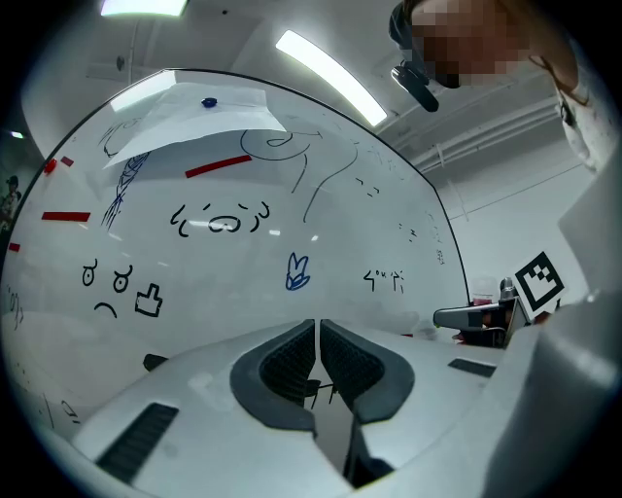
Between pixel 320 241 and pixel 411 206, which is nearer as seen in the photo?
pixel 320 241

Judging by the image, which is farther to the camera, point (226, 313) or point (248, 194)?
point (248, 194)

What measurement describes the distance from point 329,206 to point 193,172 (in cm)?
16.9

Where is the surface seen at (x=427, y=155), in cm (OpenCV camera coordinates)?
(146.6, -120.0, 140.5)

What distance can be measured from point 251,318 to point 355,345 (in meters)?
0.08

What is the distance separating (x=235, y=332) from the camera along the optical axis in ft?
0.33

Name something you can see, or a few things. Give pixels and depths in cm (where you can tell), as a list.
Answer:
- blue scribble [297,273]: 14.1 cm
- blue magnet [209,102]

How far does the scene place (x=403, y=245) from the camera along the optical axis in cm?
24.5

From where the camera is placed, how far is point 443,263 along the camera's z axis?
32.8 cm

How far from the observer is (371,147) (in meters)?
0.36

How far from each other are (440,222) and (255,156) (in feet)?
2.02

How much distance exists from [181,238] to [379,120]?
184.2 cm

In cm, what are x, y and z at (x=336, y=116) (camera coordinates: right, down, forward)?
(7.2, -39.6, 34.7)

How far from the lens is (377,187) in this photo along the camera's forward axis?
27.6 centimetres

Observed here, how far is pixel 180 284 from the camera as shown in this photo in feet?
0.30

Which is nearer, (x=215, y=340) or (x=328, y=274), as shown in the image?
(x=215, y=340)

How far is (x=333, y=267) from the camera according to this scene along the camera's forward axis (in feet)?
0.53

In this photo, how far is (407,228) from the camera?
0.912 ft
